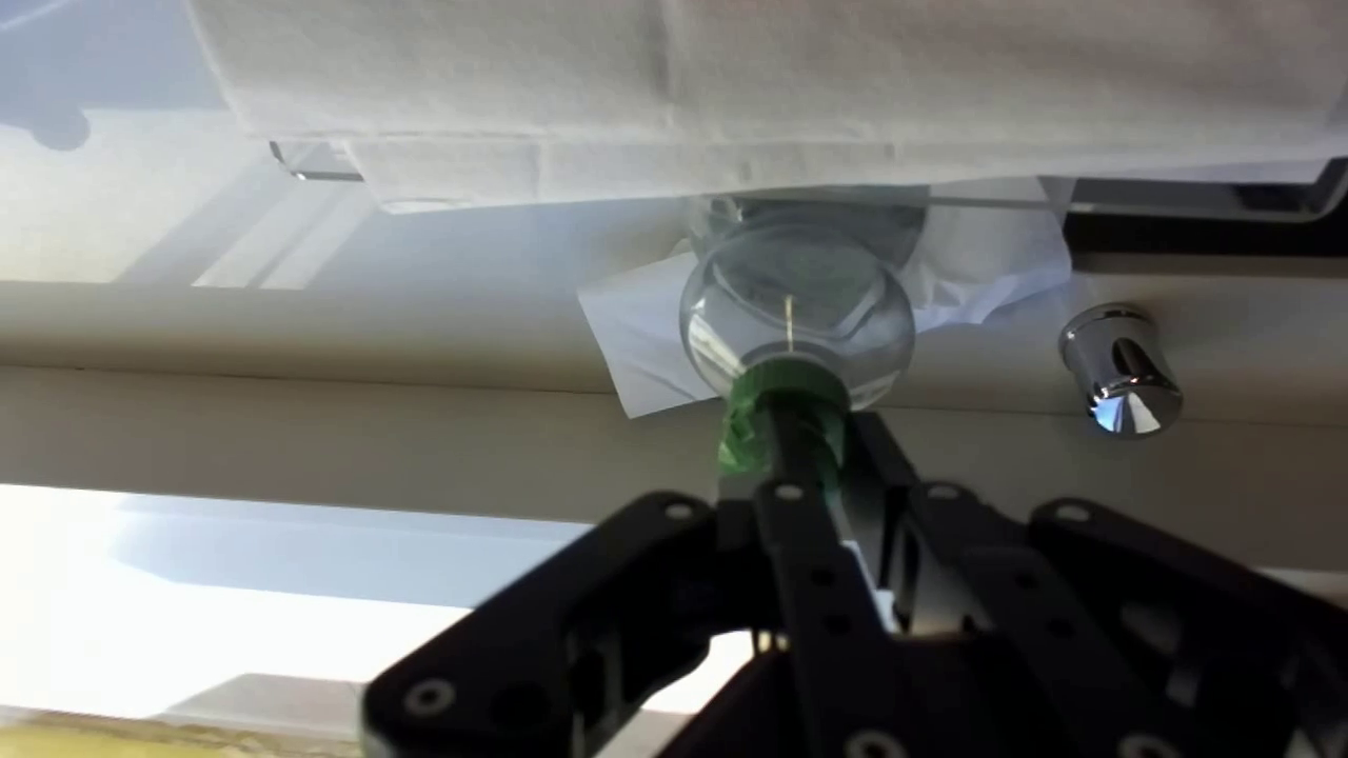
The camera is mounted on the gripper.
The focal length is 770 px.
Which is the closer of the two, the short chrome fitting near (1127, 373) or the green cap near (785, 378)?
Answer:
the green cap
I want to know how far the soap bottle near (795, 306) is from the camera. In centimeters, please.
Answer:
19.5 centimeters
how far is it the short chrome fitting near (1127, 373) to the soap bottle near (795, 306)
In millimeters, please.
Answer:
258 millimeters
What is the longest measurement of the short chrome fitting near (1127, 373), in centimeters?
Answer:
7.0 centimeters
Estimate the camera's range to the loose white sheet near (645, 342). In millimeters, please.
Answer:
409 millimeters
